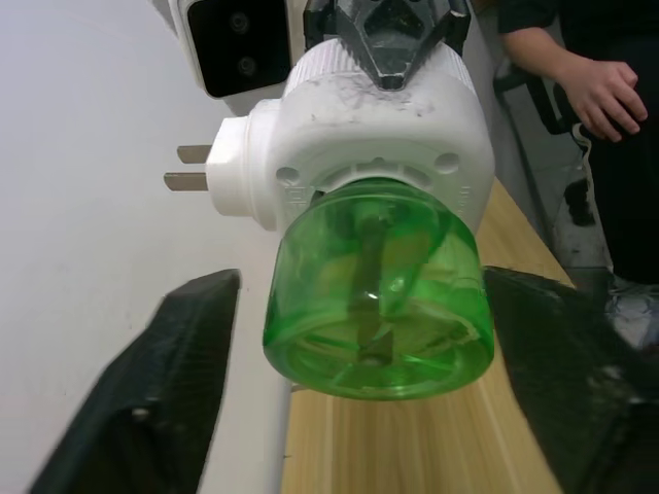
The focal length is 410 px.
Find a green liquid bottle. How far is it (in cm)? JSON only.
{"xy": [378, 311], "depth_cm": 7.8}
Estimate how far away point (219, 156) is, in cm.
10.4
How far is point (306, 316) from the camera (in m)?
0.080
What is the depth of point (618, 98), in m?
0.662
